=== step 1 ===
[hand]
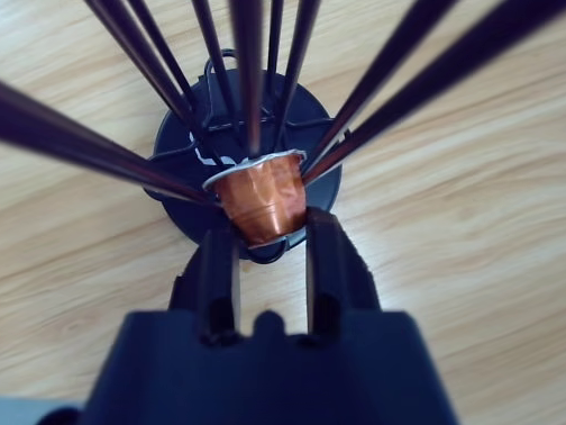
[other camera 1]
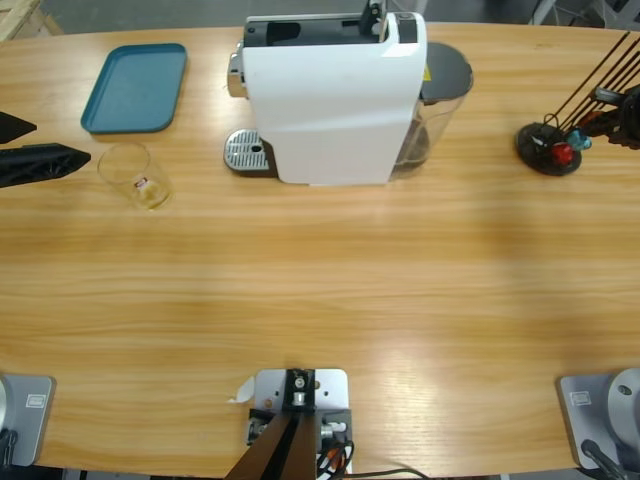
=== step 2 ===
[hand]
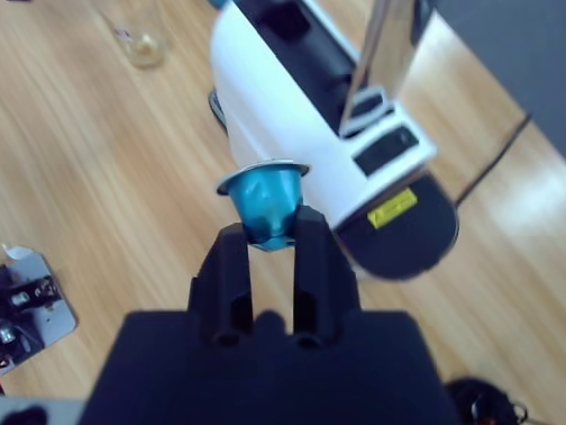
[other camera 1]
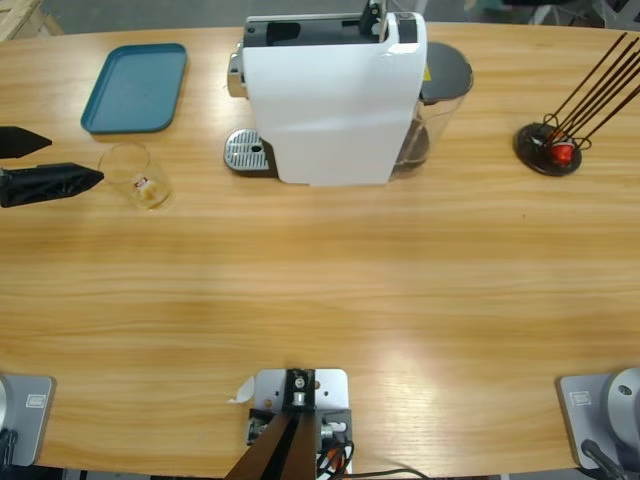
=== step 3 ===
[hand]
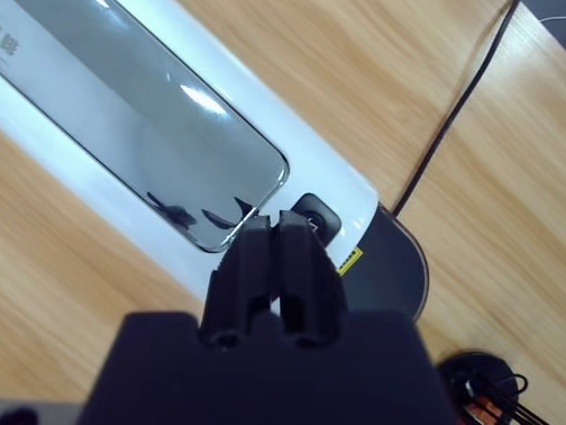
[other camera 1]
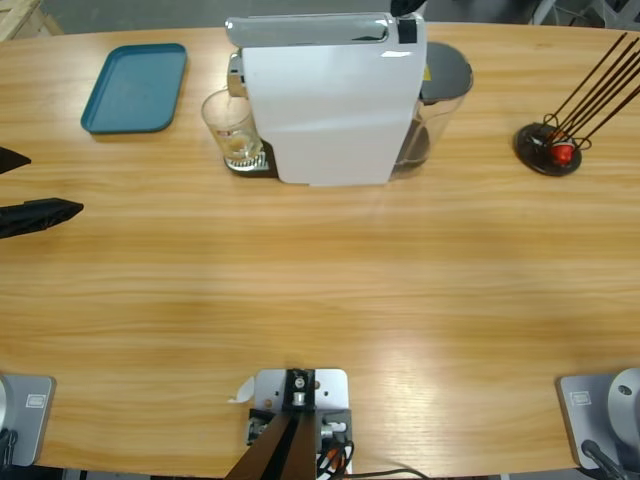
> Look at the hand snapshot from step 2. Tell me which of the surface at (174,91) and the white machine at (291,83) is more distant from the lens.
The more distant is the surface at (174,91).
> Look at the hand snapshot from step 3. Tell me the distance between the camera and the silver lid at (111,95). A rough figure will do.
I'd say 13 centimetres.
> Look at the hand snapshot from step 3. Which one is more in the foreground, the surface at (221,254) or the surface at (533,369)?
I'd say the surface at (221,254).
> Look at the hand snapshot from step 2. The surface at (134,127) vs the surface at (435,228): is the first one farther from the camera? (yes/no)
Yes.
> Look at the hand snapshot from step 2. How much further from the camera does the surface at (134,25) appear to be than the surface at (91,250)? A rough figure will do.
The surface at (134,25) is farther by 10 centimetres.
